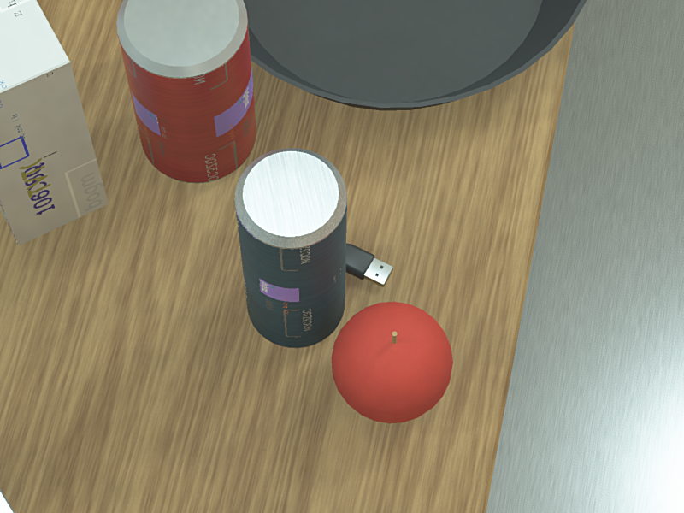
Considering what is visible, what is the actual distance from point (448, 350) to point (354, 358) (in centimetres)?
5.0

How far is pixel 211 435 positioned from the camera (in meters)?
0.87

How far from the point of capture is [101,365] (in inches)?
34.79

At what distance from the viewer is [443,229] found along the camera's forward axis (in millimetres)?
919

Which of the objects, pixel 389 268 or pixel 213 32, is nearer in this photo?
pixel 213 32

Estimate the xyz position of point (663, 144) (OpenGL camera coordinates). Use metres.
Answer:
(0.389, 0.136, -2.003)

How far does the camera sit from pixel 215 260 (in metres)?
0.91

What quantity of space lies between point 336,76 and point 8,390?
0.848 ft

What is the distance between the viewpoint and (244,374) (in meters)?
0.88

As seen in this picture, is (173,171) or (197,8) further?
(173,171)

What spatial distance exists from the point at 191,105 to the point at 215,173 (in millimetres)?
79

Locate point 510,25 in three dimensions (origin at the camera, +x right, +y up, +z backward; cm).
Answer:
(9.9, 13.6, -97.1)

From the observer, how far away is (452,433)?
2.850ft

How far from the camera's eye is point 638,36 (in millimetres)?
2067

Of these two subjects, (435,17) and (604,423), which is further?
(604,423)

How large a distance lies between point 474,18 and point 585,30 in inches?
44.50

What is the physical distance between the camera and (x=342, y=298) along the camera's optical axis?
0.87 m

